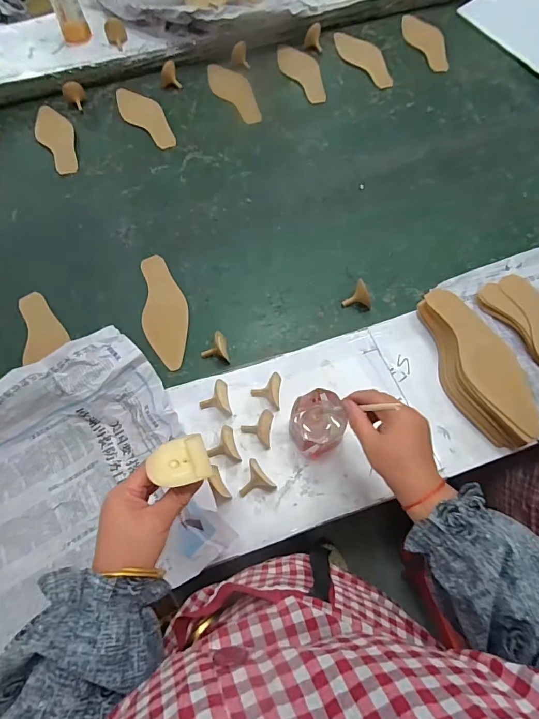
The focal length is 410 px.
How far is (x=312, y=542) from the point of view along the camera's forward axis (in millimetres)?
1224

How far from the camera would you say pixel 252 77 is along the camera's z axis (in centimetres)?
101.2

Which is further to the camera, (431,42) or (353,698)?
(431,42)

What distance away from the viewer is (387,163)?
86.8 centimetres

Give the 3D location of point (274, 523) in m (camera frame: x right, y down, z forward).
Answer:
(0.007, 0.213, 0.532)

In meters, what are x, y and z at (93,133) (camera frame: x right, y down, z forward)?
(-0.399, -0.515, 0.929)

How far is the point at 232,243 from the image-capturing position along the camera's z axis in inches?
31.11

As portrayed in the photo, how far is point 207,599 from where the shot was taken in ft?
1.458

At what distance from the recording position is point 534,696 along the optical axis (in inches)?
9.31

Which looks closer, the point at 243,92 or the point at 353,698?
the point at 353,698

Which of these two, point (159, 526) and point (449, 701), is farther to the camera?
point (159, 526)

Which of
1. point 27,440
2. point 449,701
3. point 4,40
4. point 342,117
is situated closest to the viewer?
point 449,701

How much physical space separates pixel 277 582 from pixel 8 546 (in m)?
0.362

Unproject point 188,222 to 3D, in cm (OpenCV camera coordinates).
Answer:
(-16.1, -27.3, 81.3)

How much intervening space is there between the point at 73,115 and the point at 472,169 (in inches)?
35.86

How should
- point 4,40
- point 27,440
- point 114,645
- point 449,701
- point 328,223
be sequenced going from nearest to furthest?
point 449,701
point 114,645
point 27,440
point 328,223
point 4,40

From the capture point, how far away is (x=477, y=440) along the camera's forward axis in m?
0.569

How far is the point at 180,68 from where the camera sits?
1.020 m

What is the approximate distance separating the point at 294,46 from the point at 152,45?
0.358 metres

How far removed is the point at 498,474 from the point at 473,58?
3.278 ft

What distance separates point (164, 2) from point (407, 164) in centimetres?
75.2

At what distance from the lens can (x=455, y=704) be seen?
22.2 centimetres

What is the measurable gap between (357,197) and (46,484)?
0.743m
